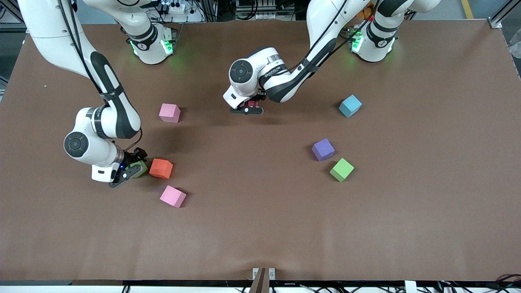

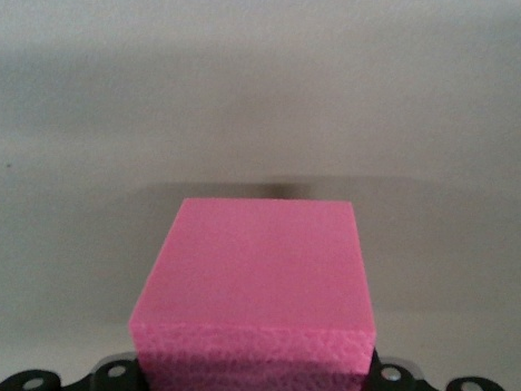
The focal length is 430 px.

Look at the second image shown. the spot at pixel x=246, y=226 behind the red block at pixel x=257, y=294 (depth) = 28 millimeters
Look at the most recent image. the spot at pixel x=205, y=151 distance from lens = 182 millimeters
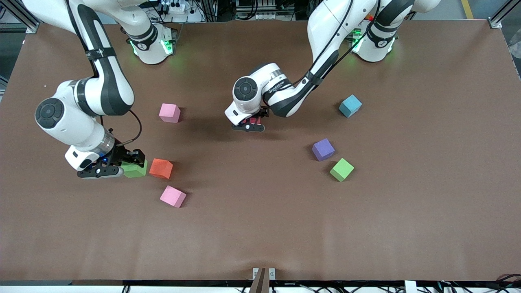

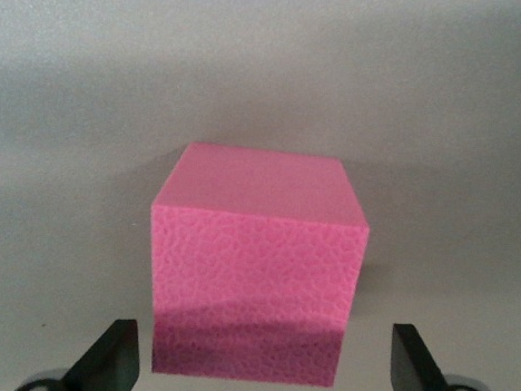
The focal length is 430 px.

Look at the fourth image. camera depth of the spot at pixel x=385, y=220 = 182 millimeters
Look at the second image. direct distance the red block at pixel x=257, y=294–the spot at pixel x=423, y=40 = 113 millimeters
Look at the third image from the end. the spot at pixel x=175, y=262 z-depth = 128 millimeters
